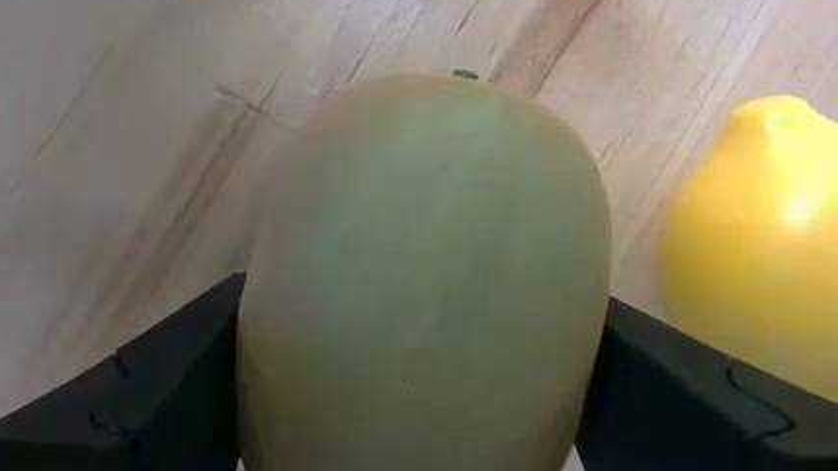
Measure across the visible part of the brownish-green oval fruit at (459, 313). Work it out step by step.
True size ≈ 4.8 cm
Opposite edges: (241, 313), (604, 313)
Size in pixels = 604 - 241 = 363 px
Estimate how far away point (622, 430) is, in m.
0.08
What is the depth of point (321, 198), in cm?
8.0
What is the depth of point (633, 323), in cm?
8.5
